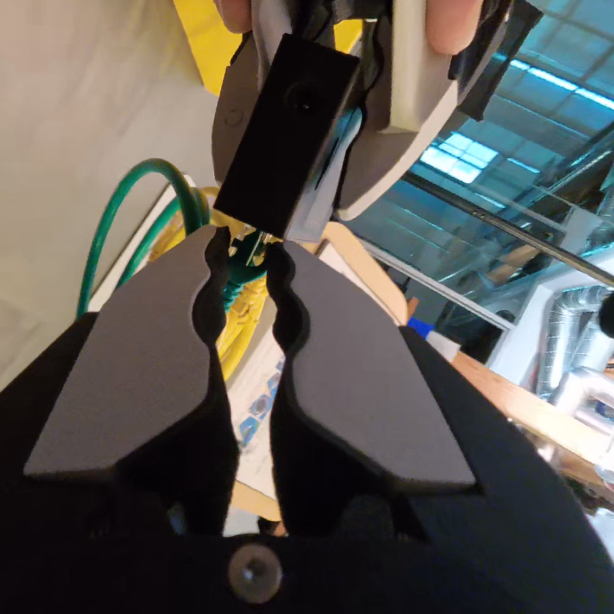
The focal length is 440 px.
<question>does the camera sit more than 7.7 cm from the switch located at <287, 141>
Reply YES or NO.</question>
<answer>YES.</answer>
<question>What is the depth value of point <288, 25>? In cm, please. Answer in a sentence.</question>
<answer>The distance between the lens and point <288, 25> is 14.1 cm.</answer>
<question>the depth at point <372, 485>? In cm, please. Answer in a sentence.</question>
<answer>Point <372, 485> appears at a camera distance of 6.7 cm.</answer>
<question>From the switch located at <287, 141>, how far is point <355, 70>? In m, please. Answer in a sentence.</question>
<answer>The vector from the switch located at <287, 141> to point <355, 70> has a length of 0.026 m.</answer>
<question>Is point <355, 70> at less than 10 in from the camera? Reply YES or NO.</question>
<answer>YES.</answer>
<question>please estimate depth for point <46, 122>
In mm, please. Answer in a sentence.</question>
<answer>The distance between the lens and point <46, 122> is 259 mm.</answer>
